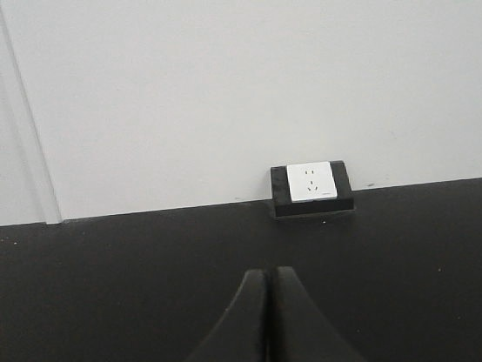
Would you mind estimating how wide the white wall socket is? 9 centimeters
